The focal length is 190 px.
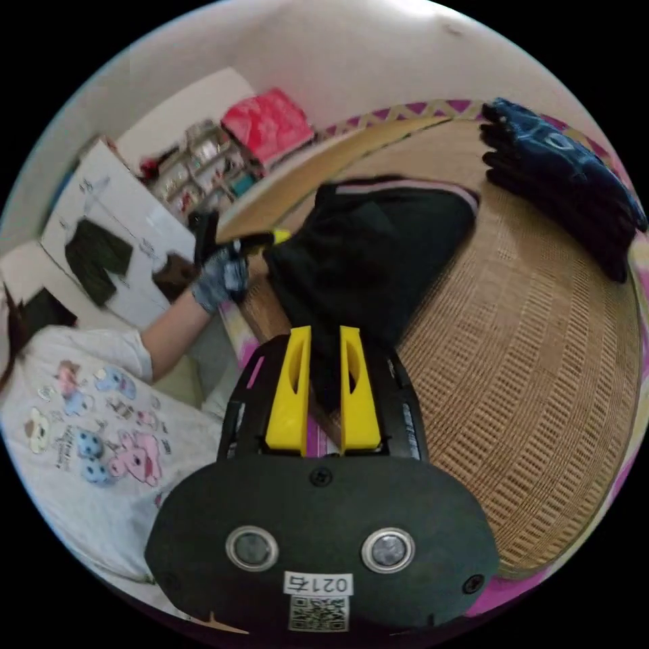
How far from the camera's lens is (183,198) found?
1.838 meters

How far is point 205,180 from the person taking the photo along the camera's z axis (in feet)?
6.089

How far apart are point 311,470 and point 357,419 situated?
0.027 meters

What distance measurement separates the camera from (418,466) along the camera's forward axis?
4.4 centimetres

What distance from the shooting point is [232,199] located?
85.53 inches

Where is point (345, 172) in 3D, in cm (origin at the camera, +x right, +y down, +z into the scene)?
(7.9, -64.4, 62.3)

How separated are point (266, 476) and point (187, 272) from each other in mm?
2816

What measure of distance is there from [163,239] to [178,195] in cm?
80.4

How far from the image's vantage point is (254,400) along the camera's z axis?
73mm

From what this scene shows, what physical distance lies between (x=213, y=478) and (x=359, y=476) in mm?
43

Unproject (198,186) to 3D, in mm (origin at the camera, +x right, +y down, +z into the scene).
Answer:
(-1805, -2008, 1868)

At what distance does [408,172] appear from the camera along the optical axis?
1.411 ft

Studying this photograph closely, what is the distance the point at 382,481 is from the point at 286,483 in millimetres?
27

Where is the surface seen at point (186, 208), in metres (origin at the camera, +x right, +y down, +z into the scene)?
(-1.949, -1.688, 1.914)

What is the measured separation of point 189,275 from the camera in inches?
82.13

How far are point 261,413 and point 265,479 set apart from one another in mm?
28

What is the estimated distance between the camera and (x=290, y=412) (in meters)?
0.070

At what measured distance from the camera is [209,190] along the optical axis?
6.434ft
